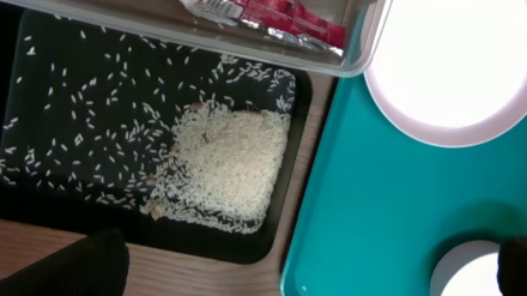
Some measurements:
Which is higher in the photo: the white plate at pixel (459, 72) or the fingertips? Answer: The white plate at pixel (459, 72) is higher in the photo.
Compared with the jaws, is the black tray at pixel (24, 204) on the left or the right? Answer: Left, as far as I can tell.
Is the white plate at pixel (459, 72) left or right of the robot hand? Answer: I'd say right.
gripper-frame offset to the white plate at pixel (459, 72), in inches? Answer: Move 5.5 inches right, 2.3 inches down and 11.2 inches forward.
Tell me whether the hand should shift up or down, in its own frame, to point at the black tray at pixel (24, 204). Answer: To aim directly at the black tray at pixel (24, 204), the end effector must shift, in its own frame, down.
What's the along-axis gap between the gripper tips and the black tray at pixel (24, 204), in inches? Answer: 8.1 inches more.
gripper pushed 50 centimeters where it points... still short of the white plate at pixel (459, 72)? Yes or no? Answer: No.
